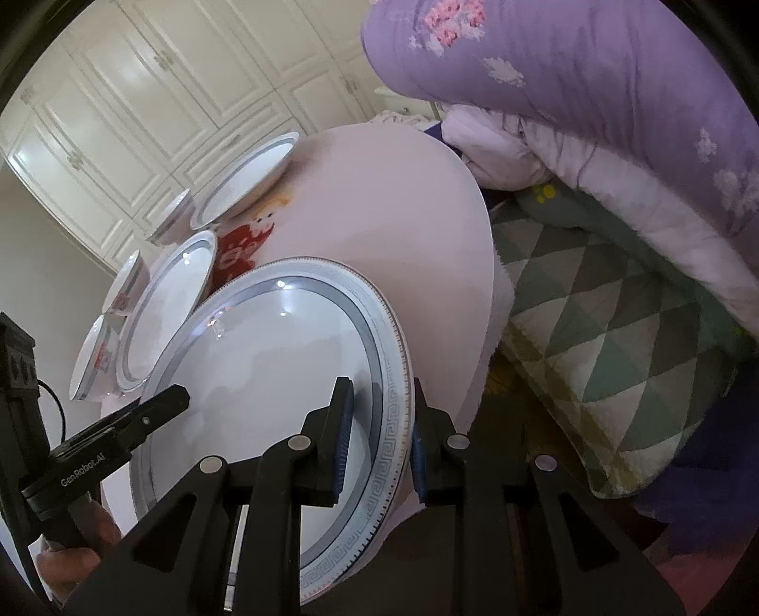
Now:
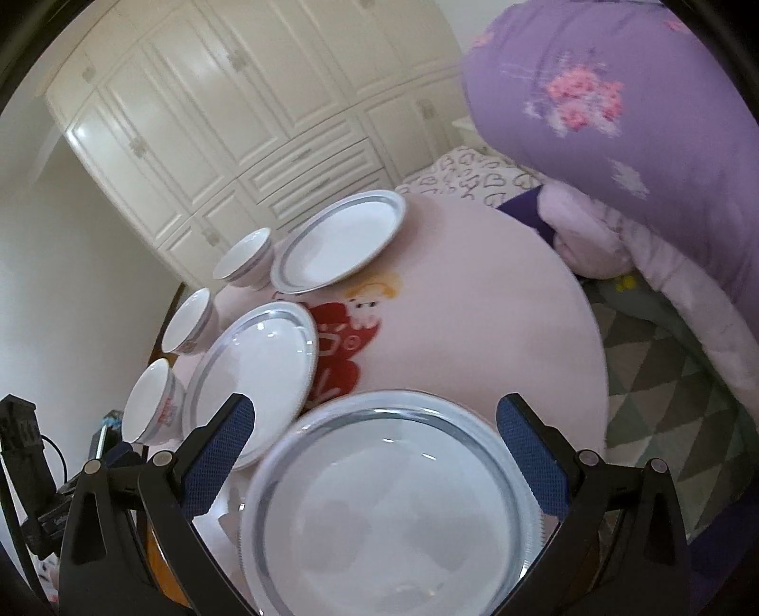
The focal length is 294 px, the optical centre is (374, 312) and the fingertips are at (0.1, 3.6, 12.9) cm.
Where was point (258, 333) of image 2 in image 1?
[178, 270]
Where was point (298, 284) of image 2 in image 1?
[209, 219]
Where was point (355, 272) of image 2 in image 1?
[257, 196]
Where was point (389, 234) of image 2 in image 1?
[284, 159]
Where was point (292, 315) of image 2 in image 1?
[203, 241]
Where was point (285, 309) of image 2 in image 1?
[198, 239]
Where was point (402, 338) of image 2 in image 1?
[290, 229]
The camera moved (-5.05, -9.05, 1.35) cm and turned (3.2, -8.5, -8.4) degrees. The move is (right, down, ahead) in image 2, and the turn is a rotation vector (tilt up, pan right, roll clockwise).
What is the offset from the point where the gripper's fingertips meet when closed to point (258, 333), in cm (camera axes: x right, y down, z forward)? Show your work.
In image 1: (178, 270)
Lens distortion: too large to triangulate
Depth by eye ≈ 32.6 cm
Right of the camera ≈ -13.6 cm
Down from the camera ≈ 2.5 cm
From the fingertips = (right, down, depth) - fingertips = (-13.6, 2.5, 32.6) - (0.1, 3.6, 12.9) = (-13.7, -1.1, 19.7) cm
Between the fingers? no
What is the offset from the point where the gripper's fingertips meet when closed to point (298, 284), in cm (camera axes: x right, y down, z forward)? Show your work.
In image 1: (209, 219)
Lens distortion: too large to triangulate
Depth by eye ≈ 35.6 cm
Right of the camera ≈ -9.4 cm
Down from the camera ≈ -3.5 cm
From the fingertips = (right, down, depth) - fingertips = (-9.4, -3.5, 35.6) - (0.1, 3.6, 12.9) = (-9.5, -7.1, 22.7) cm
Between the fingers? no
